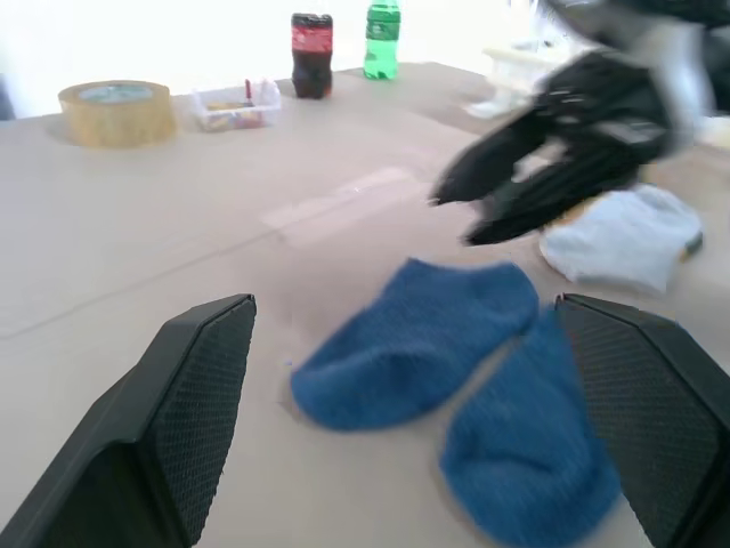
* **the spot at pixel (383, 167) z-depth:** 47.2 cm
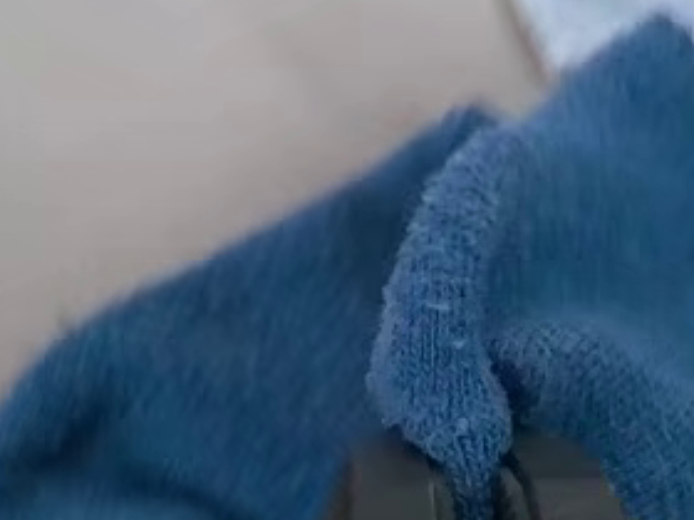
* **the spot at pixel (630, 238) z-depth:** 12.9 cm
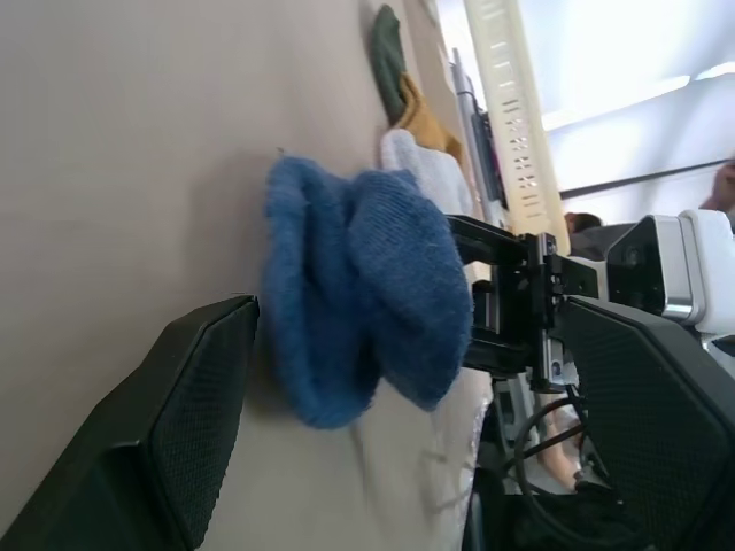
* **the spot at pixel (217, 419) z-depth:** 7.6 cm
